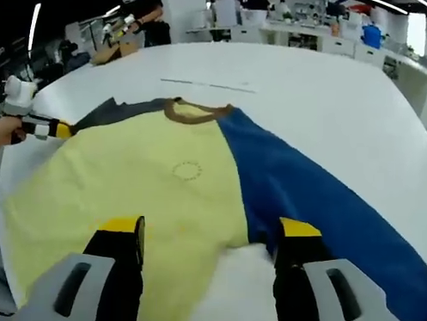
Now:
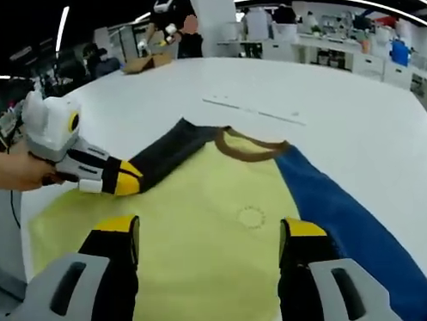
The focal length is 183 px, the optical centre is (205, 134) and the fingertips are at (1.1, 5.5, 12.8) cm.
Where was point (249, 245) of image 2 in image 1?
[184, 195]
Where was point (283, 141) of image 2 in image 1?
[228, 105]
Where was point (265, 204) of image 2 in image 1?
[203, 159]
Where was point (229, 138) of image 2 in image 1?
[178, 106]
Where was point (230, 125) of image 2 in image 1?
[181, 96]
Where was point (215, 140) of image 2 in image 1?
[164, 110]
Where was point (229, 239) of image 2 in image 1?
[165, 190]
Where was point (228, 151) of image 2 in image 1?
[174, 117]
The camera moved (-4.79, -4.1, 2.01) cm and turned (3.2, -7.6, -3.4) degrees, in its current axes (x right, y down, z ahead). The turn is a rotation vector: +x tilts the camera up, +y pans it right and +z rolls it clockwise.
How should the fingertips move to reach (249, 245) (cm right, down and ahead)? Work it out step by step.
Match in image 1: (184, 195)
Lens distortion: too large to triangulate
Depth ~ 16.2 cm
Right of the camera ~ 4.6 cm
Down from the camera ~ 11.6 cm
From the fingertips = (right, down, depth) - fingertips = (4.6, 11.6, 16.2) - (1.1, 5.5, 12.8) = (3.5, 6.1, 3.4) cm
Between the fingers? no
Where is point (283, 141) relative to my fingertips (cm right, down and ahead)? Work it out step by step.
Match in image 1: (228, 105)
Lens distortion: too large to triangulate
Depth ~ 29.0 cm
Right of the camera ~ 13.3 cm
Down from the camera ~ 1.2 cm
From the fingertips = (right, down, depth) - fingertips = (13.3, 1.2, 29.0) - (1.1, 5.5, 12.8) = (12.2, -4.3, 16.2) cm
Between the fingers? no
